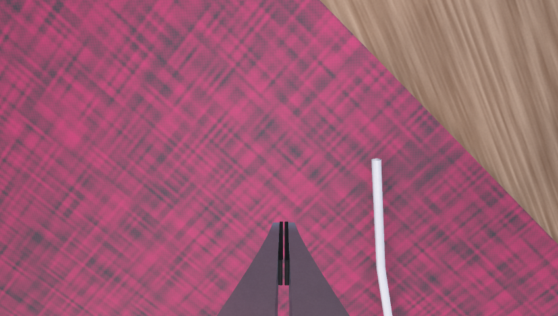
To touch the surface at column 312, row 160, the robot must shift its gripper 0.5in to the right, 1.0in up and 0.9in forward.
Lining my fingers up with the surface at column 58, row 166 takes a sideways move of 4.5in to the left.
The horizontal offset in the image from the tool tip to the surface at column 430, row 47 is 2.5in to the right.
